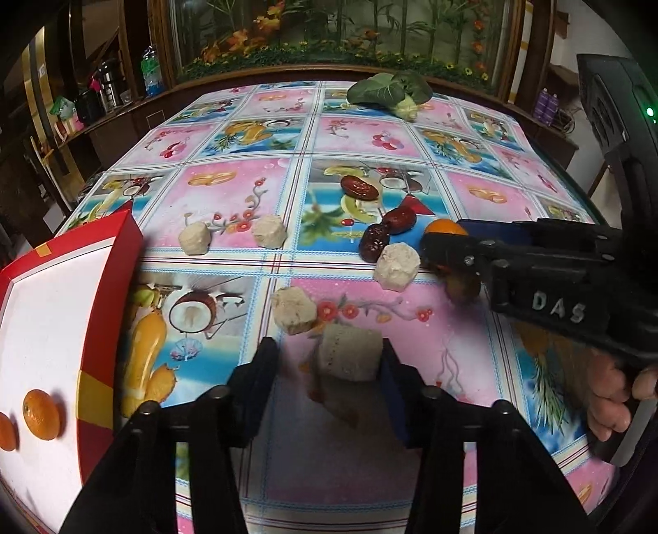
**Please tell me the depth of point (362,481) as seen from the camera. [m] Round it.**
0.09 m

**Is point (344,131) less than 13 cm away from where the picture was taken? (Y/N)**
N

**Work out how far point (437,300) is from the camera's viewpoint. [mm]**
148 mm

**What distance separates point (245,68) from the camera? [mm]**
878 mm

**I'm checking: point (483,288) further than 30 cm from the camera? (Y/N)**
N

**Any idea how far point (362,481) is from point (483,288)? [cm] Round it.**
14 cm

